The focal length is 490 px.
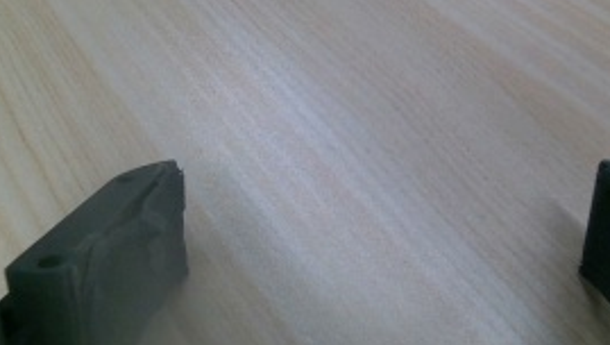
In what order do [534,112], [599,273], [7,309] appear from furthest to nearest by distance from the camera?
[534,112]
[599,273]
[7,309]

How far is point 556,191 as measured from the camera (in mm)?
107

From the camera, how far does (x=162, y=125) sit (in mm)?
122

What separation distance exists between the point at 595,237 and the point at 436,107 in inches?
1.93

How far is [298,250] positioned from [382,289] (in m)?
0.02

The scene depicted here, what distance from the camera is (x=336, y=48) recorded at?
12.9 cm

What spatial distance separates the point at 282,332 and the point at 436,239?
37 millimetres

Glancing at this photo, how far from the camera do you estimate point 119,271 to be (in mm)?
72

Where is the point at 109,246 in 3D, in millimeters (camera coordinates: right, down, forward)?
(-27, 10, 70)

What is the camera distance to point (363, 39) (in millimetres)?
130

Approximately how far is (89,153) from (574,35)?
128mm

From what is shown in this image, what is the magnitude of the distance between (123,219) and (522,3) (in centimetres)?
11.9

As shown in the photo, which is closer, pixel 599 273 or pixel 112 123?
pixel 599 273

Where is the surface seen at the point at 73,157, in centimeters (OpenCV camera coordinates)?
(-5.4, -0.4, 11.9)

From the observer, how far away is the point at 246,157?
0.12 meters

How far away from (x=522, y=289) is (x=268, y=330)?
5.2cm

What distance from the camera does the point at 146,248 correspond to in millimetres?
79

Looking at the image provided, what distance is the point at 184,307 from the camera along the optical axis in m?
0.10

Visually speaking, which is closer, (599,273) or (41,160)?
(599,273)

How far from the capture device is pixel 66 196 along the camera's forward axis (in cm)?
11.5

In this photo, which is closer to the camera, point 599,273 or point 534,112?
point 599,273

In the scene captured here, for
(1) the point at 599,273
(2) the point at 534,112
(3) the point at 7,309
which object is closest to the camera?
(3) the point at 7,309

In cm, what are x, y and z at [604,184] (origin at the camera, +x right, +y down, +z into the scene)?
(5.0, 0.2, 7.9)
